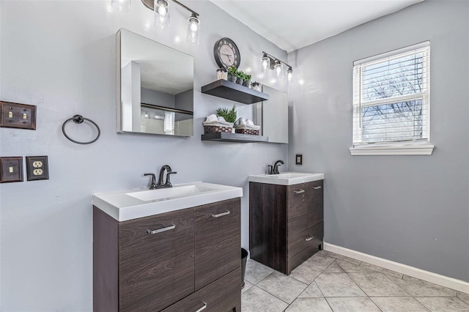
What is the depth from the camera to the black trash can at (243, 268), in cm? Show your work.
Edges: (242, 247), (242, 289)
True size across the view ~ 36.1 cm
Apparent size = 289 - 247 = 42 px
Focal length ~ 210 px
Depth = focal length * true size / apparent size = 210 * 36.1 / 42 = 180.5 cm
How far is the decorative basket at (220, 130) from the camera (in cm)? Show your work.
Edges: (203, 129), (232, 128)
True size across the view ~ 26.4 cm
Apparent size = sqrt((232 - 203)**2 + (129 - 128)**2) = 29 px
Depth = focal length * true size / apparent size = 210 * 26.4 / 29 = 191.2 cm
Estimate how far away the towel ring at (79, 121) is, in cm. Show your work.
Edges: (61, 130), (100, 130)
True size across the view ~ 24.1 cm
Apparent size = 100 - 61 = 39 px
Depth = focal length * true size / apparent size = 210 * 24.1 / 39 = 129.8 cm
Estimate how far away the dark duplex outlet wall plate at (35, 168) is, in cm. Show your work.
Edges: (37, 155), (37, 180)
True size across the view ~ 13.6 cm
Apparent size = 180 - 155 = 25 px
Depth = focal length * true size / apparent size = 210 * 13.6 / 25 = 114.2 cm
